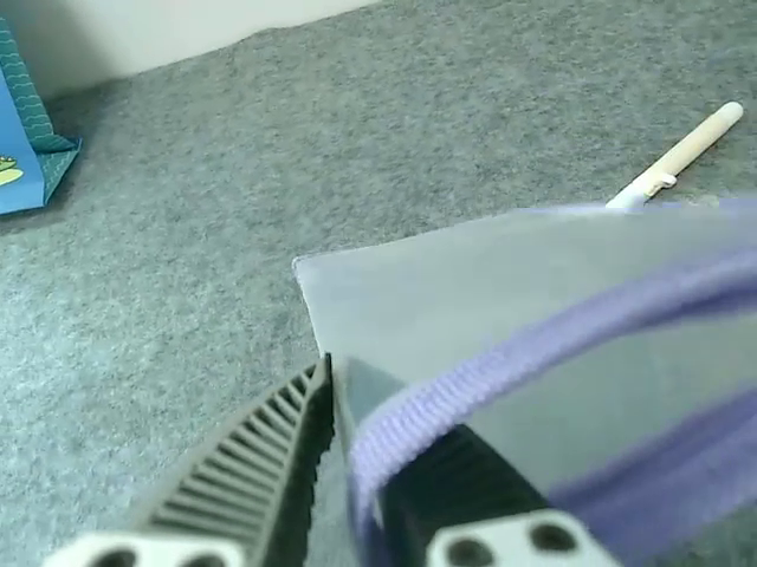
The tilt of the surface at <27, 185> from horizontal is 38°.
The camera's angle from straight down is 35°.
